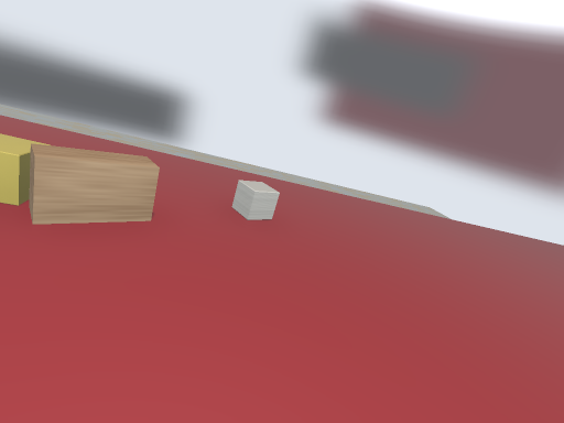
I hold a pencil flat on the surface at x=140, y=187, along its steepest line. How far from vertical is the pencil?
0 degrees
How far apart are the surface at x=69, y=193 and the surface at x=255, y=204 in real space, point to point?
14.8 centimeters
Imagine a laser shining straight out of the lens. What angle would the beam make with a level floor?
18 degrees
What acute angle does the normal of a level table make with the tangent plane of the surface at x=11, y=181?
0 degrees
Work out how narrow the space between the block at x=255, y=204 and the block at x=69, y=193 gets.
9.0 centimeters
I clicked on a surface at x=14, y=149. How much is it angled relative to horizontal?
2 degrees
